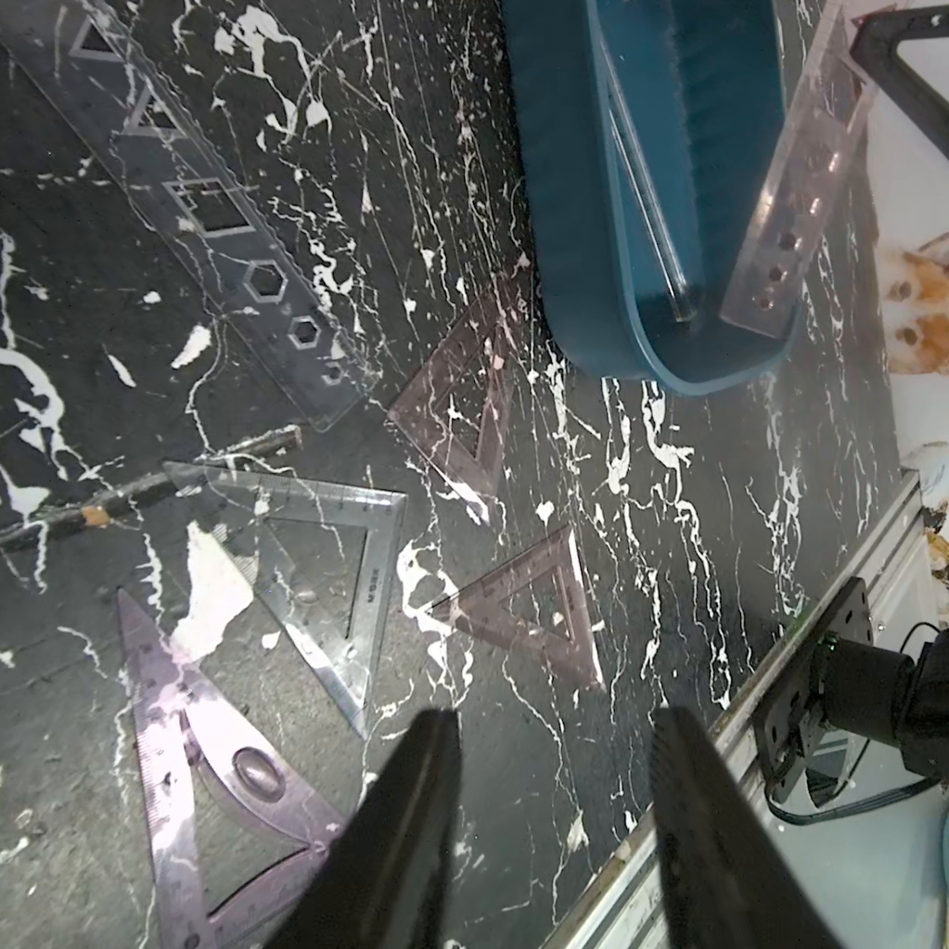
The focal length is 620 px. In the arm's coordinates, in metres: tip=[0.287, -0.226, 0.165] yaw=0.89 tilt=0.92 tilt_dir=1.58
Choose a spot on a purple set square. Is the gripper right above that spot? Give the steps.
Purple set square: pixel (173, 760)
Spot straight below the gripper: (224, 577)
Offset right in the image ≈ -0.012 m
Offset up in the image ≈ -0.050 m
Image right, in the arm's axes = (cos(yaw), sin(yaw)) = (cos(0.89), sin(0.89)) = (0.629, 0.777)
Image up, in the arm's axes = (-sin(yaw), cos(yaw)) = (-0.777, 0.629)
Move = offset right × image right + offset up × image up = -0.012 × (0.629, 0.777) + (-0.050) × (-0.777, 0.629) = (0.031, -0.041) m
Goal = tip + move = (0.287, -0.226) + (0.031, -0.041) = (0.318, -0.267) m
Length of the move = √(0.031² + (-0.041)²) = 0.051 m
Lined up (within 0.02 m)? 0.051 ≥ 0.02, so no
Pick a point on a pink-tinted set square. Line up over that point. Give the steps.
Pink-tinted set square: pixel (423, 415)
Spot straight below the gripper: (224, 577)
Offset right in the image ≈ 0.073 m
Offset up in the image ≈ 0.051 m
Image right, in the arm's axes = (cos(yaw), sin(yaw)) = (cos(0.89), sin(0.89)) = (0.629, 0.777)
Image up, in the arm's axes = (-sin(yaw), cos(yaw)) = (-0.777, 0.629)
Move = offset right × image right + offset up × image up = 0.073 × (0.629, 0.777) + 0.051 × (-0.777, 0.629) = (0.006, 0.089) m
Goal = tip + move = (0.287, -0.226) + (0.006, 0.089) = (0.293, -0.137) m
Length of the move = √(0.006² + 0.089²) = 0.089 m
Lined up already (within 0.02 m)? 0.089 ≥ 0.02, so no
